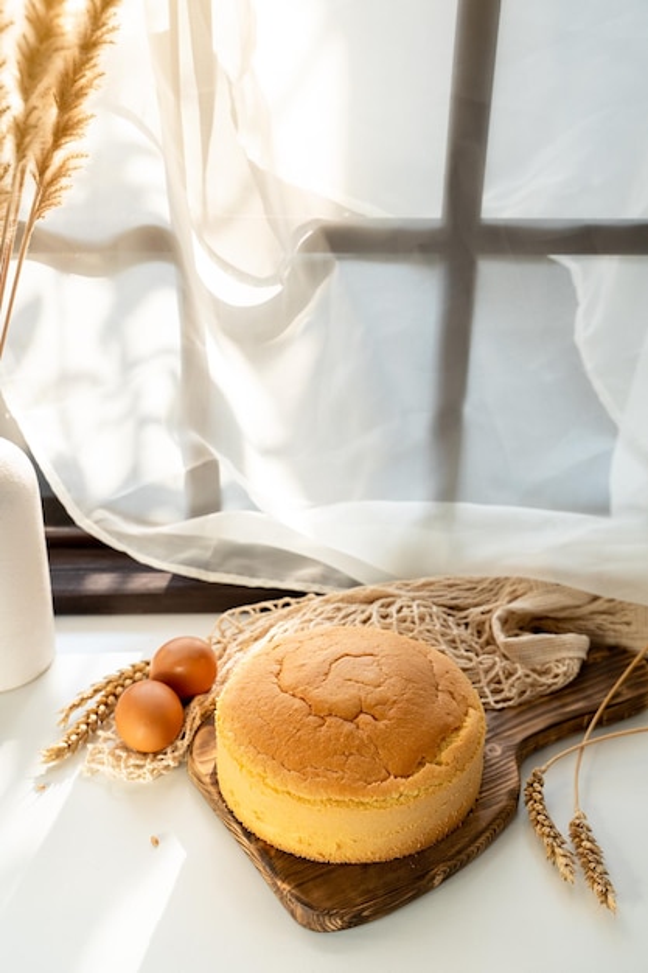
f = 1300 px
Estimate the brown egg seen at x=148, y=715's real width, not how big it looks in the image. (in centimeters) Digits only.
4.8
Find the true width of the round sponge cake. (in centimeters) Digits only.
16.9
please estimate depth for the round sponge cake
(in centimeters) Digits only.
81.4
